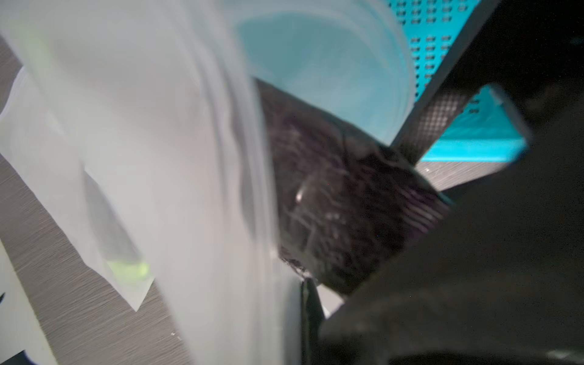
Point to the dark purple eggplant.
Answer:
(332, 195)

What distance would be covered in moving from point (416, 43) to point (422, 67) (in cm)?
2.5

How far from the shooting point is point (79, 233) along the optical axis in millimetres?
291

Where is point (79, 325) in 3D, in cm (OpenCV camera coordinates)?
(-32.1, 20.7, 30.0)

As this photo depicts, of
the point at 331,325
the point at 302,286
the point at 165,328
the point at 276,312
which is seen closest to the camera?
the point at 331,325

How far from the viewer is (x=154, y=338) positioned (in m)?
0.285

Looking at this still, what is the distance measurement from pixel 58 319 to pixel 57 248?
0.099m

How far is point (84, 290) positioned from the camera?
0.299 meters

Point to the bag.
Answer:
[189, 157]

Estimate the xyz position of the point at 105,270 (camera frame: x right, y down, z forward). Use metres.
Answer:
(-0.268, 0.125, 0.284)

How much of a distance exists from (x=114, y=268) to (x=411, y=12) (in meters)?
0.470

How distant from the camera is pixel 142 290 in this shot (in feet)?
0.904

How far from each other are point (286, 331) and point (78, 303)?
0.417 metres

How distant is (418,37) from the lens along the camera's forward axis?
219mm

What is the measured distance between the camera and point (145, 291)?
0.907 feet

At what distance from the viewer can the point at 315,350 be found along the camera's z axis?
5.9cm

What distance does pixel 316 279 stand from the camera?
0.074m

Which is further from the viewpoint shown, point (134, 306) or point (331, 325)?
point (134, 306)

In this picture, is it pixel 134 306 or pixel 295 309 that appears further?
pixel 134 306
